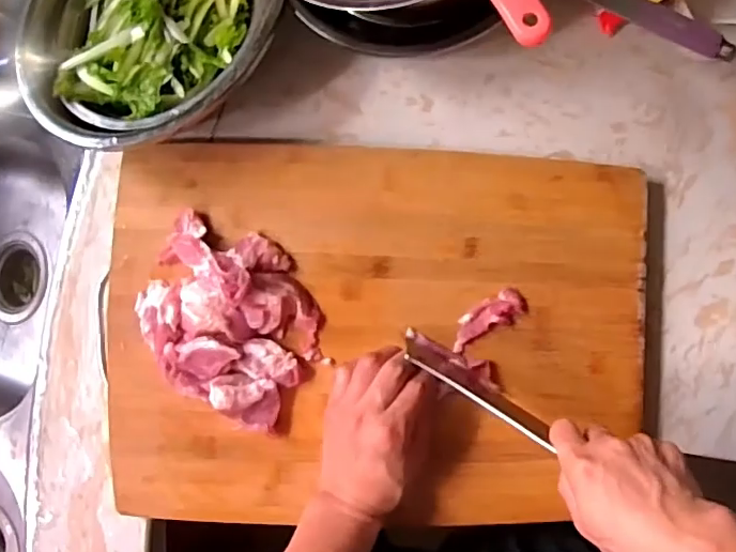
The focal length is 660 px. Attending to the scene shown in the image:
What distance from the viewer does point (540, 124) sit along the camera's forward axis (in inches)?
21.39

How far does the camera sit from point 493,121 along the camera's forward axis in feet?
1.797

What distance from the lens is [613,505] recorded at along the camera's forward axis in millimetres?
363

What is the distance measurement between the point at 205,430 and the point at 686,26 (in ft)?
1.898

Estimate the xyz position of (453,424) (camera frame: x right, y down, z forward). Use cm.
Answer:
(6.5, 11.6, 50.6)

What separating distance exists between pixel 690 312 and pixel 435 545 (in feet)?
1.852

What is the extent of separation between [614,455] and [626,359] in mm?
144

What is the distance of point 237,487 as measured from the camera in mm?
519

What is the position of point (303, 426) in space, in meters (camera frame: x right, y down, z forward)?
(-0.056, 0.117, 0.522)

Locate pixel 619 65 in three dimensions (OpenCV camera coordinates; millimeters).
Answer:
(220, -200, 557)

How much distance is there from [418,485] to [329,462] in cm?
7.7

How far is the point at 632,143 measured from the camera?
54.5cm

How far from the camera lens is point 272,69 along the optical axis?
0.566m

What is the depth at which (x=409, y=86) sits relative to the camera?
0.552m

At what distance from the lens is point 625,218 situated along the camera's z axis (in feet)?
1.663

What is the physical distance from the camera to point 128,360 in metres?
0.541
